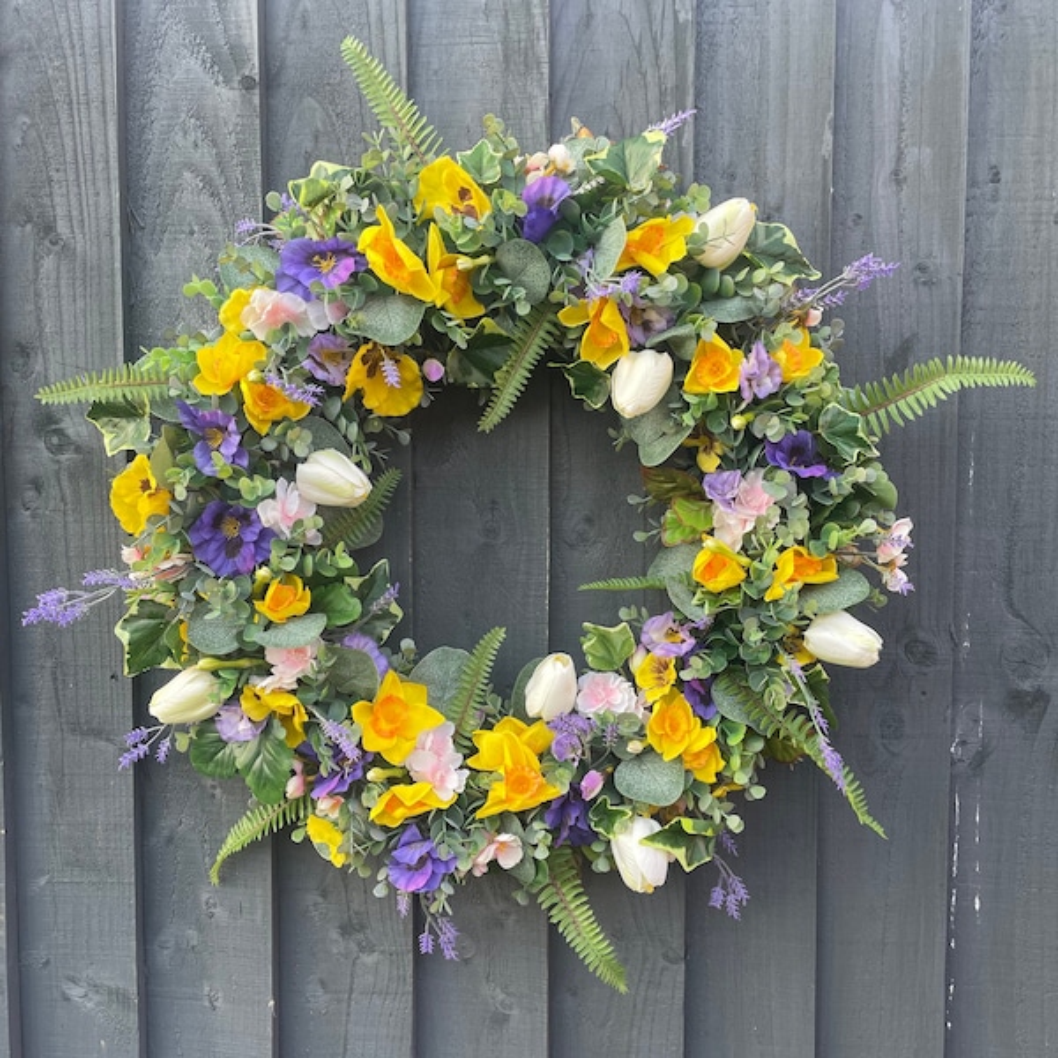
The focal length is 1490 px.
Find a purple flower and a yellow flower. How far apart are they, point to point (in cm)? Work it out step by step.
Purple flower: at (316, 265), depth ≈ 94.8 cm
Yellow flower: at (395, 260), depth ≈ 92.8 cm
Difference in the image plane ≈ 5.2 cm
Depth difference = 94.8 - 92.8 = 2.0 cm
Distance = √(difference in the image plane² + depth difference²) = √(5.2² + 2.0²) = 5.6 cm
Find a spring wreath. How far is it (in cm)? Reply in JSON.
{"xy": [321, 491], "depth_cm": 95.6}
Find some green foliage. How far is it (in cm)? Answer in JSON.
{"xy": [930, 388], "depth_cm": 94.2}
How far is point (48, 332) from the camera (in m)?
1.055
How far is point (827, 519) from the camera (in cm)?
96.5
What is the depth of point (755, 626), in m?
0.952
